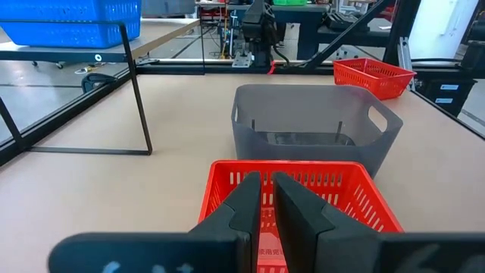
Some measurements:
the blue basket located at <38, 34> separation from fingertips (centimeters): 42.1
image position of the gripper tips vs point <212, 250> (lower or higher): higher
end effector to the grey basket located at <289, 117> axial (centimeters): 30.4
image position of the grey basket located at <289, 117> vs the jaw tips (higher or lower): higher
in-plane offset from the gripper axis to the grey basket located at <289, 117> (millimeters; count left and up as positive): [-63, -53]
